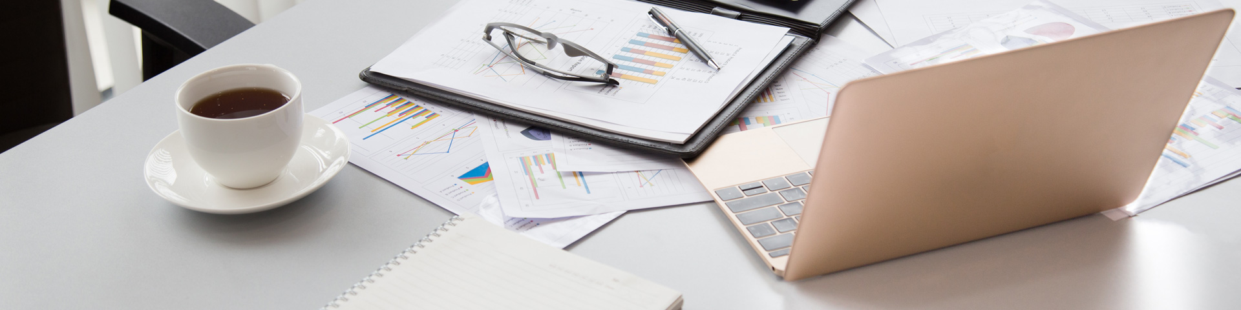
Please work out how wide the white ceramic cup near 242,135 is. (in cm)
Approximately 9 centimetres.
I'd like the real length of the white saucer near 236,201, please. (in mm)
Approximately 140 millimetres.
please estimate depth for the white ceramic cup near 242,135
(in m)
Approximately 0.55 metres.
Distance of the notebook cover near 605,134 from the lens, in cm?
Approximately 66 centimetres.
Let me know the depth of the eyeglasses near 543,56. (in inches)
Approximately 30 inches.
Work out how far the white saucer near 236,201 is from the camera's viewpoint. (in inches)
Approximately 23 inches.
